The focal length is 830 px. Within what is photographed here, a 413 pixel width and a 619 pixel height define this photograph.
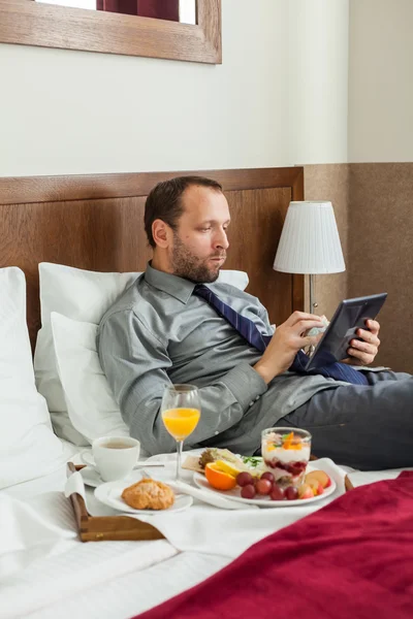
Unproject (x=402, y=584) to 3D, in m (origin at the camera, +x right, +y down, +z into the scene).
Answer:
(0.29, 0.41, 1.23)

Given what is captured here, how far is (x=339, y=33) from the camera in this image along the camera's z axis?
345 cm

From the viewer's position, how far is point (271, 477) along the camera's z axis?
1578 millimetres

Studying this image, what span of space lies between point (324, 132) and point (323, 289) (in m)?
0.64

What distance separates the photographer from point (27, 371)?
2.01 metres

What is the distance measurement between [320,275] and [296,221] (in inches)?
21.0

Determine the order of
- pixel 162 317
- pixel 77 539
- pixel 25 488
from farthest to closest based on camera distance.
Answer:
pixel 162 317 → pixel 25 488 → pixel 77 539

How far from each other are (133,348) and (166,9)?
118 centimetres

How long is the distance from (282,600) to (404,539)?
294 mm

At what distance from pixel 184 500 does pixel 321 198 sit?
2075 millimetres

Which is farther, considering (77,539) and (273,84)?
(273,84)

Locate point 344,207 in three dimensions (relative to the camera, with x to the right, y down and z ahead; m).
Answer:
(0.59, -0.44, 3.59)

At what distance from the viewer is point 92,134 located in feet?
8.09

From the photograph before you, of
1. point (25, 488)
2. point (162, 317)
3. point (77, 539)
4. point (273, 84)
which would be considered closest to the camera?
point (77, 539)

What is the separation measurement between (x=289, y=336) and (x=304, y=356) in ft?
0.58

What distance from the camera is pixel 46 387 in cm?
213

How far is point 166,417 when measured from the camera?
5.37ft

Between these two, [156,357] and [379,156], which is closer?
[156,357]

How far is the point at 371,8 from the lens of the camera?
3.45 m

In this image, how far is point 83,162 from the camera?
2439 millimetres

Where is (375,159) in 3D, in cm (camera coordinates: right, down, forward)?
(71, -63, 352)

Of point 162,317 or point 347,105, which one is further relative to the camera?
point 347,105

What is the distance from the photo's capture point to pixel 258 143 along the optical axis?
306 centimetres
